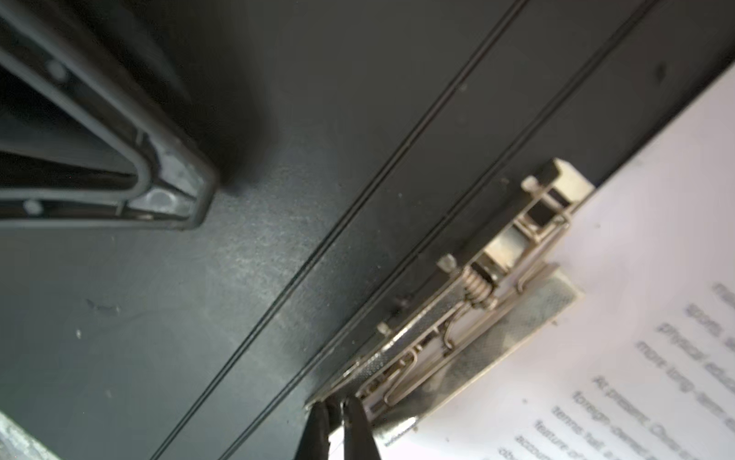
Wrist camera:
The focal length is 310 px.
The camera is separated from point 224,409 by 4.1 inches.
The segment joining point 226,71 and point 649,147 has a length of 3.9 inches.
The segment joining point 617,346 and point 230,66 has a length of 4.7 inches.
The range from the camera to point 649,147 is 3.0 inches.
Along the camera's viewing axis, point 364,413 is 3.3 inches out.
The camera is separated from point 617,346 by 3.4 inches.
